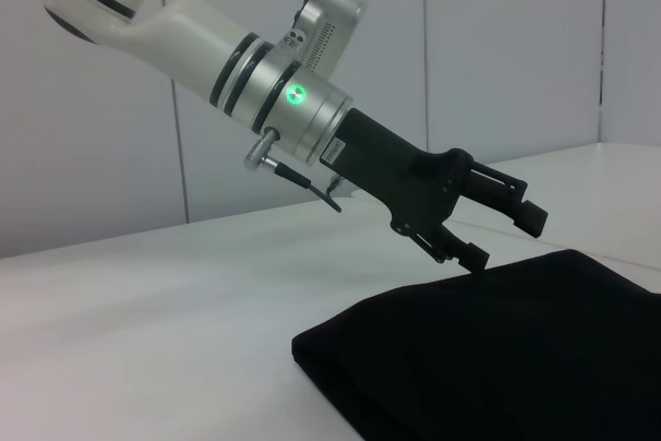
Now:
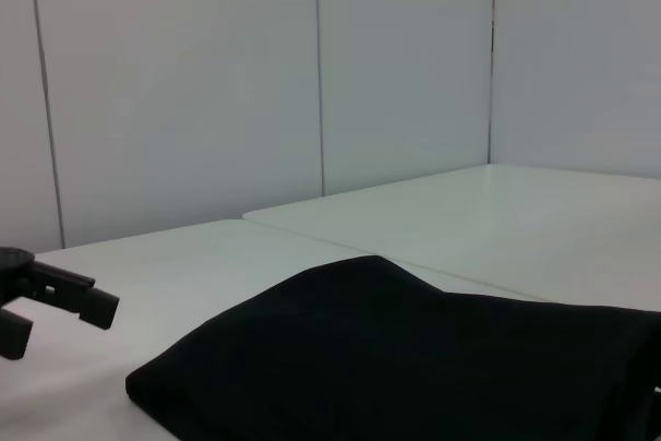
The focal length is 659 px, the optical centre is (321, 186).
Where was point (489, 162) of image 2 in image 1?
[599, 140]
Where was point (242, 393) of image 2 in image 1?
[380, 353]
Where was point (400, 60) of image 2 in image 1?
[507, 40]
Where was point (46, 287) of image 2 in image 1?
moved
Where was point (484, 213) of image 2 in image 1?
[600, 192]
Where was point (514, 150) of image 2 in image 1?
[627, 129]
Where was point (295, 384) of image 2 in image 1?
[429, 347]
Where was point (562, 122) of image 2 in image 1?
out of view
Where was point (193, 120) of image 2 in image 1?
hidden
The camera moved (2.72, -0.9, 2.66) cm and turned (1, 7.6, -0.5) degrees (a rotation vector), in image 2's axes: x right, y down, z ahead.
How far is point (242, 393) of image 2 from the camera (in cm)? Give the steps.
Match in image 1: (380, 353)
Lens distortion: small
Corrected for the turn = (380, 353) rotated by (-1, -7.6, 0.5) degrees = (291, 365)
Parallax in x = 291 - 242 = 49 px
Pixels from centre = 291 - 321 = -30 px
Depth = (focal length * move right - pixels from centre * move ahead) / parallax = (659 * 2.72 - (-30) * 2.66) / 49 = (1792.48 - (-79.8)) / 49 = 1872.28 / 49 = 38.2 cm
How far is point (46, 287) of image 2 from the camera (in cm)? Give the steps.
Match in image 1: it moved, so can't triangulate
Estimated depth: about 41.0 cm
